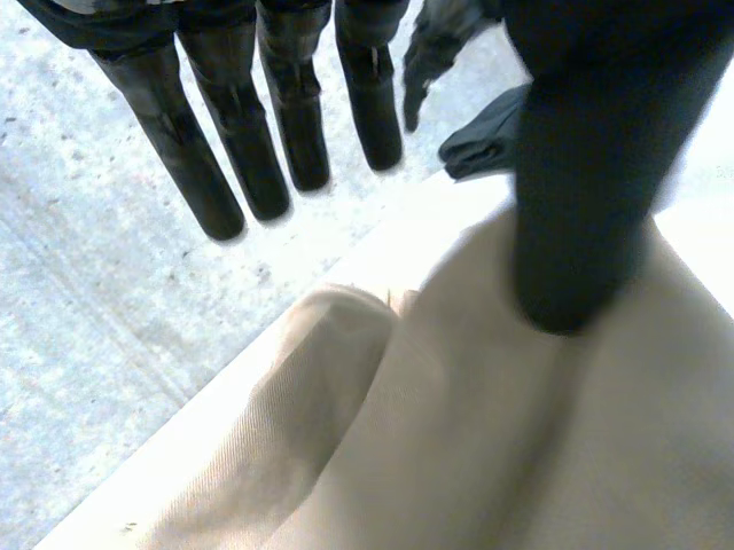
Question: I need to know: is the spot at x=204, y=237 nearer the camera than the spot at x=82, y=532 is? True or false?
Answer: False.

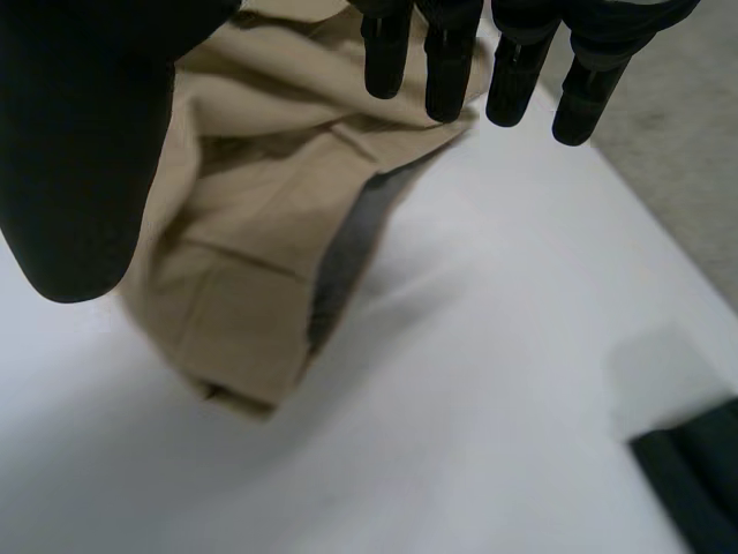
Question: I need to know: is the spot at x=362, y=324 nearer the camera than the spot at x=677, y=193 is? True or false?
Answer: True.

